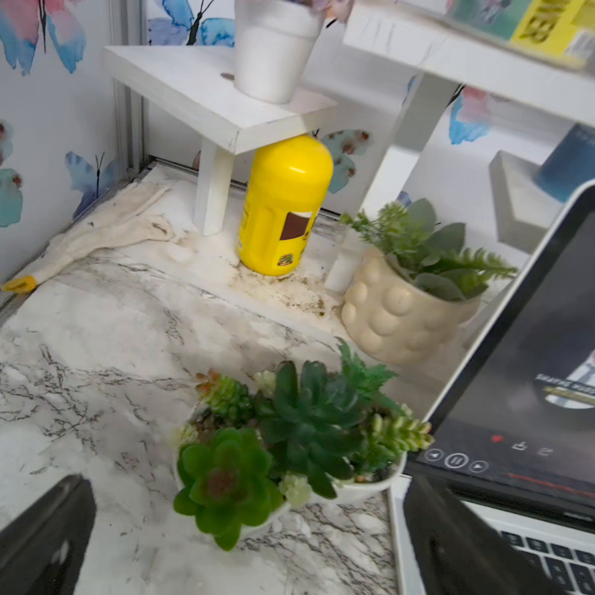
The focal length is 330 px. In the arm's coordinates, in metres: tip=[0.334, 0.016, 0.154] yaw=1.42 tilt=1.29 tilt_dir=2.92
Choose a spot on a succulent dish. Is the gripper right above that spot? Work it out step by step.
Succulent dish: pixel (281, 437)
Going straight down, the gripper lands at: (194, 587)
Offset right in the image: about 0.037 m
Offset up in the image: about 0.054 m
Image right, in the arm's axes = (cos(yaw), sin(yaw)) = (cos(1.42), sin(1.42)) = (0.150, 0.989)
Image up, in the arm's axes = (-sin(yaw), cos(yaw)) = (-0.989, 0.150)
Move = offset right * image right + offset up * image up = 0.037 * (0.150, 0.989) + 0.054 * (-0.989, 0.150) = (-0.048, 0.045) m
Target = tip + move = (0.334, 0.016) + (-0.048, 0.045) = (0.286, 0.061) m
Length of the move = sqrt((-0.048)^2 + 0.045^2) = 0.066 m
Lined up (within 0.02 m)? 0.066 >= 0.02, so no
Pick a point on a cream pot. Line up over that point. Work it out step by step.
Cream pot: pixel (390, 313)
Going straight down, the gripper lands at: (194, 587)
Offset right in the image: about 0.137 m
Offset up in the image: about 0.158 m
Image right, in the arm's axes = (cos(yaw), sin(yaw)) = (cos(1.42), sin(1.42)) = (0.150, 0.989)
Image up, in the arm's axes = (-sin(yaw), cos(yaw)) = (-0.989, 0.150)
Move = offset right * image right + offset up * image up = 0.137 * (0.150, 0.989) + 0.158 * (-0.989, 0.150) = (-0.136, 0.159) m
Target = tip + move = (0.334, 0.016) + (-0.136, 0.159) = (0.198, 0.175) m
Length of the move = sqrt((-0.136)^2 + 0.159^2) = 0.209 m
Lined up before the move (within 0.02 m)? 0.209 >= 0.02, so no
